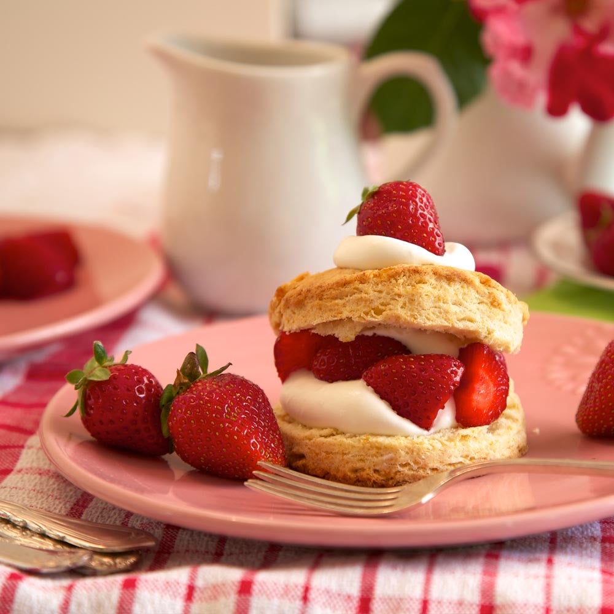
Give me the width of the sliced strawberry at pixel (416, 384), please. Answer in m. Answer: 0.028 m
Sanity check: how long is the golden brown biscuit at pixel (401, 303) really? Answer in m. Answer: 0.075 m
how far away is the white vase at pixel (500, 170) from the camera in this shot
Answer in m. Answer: 0.687 m
